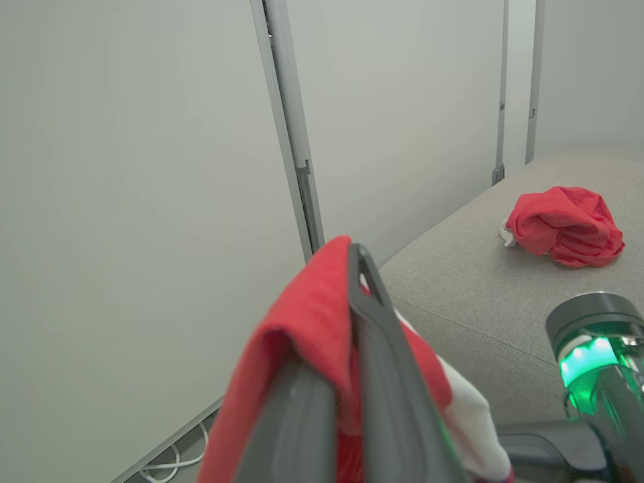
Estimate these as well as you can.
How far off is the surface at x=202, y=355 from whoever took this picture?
Around 69.3 cm.

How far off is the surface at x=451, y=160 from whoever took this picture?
Around 118.1 cm.

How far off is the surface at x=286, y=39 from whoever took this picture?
Around 64.8 cm.

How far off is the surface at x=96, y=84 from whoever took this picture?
Around 47.9 cm.

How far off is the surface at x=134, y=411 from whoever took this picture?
Around 62.6 cm.

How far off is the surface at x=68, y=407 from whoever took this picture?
Around 55.3 cm.

